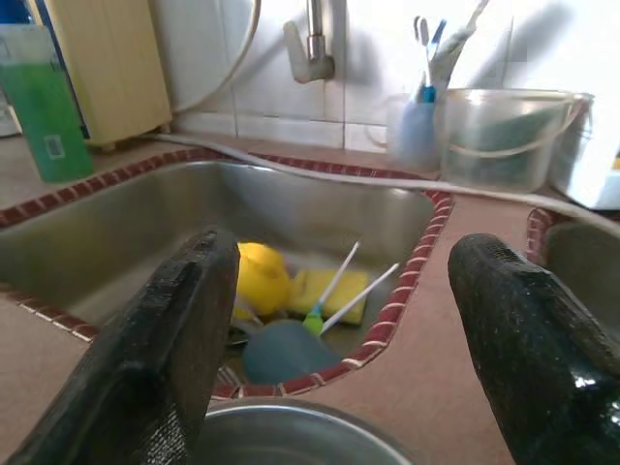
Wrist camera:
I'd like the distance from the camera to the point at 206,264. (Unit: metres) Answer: 0.078 metres.
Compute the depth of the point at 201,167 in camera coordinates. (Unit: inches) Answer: 22.4 inches.
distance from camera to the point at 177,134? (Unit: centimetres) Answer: 66.6 centimetres.
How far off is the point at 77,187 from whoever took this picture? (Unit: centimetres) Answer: 47.0 centimetres.
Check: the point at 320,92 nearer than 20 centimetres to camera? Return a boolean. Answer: False
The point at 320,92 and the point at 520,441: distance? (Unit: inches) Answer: 20.6 inches.
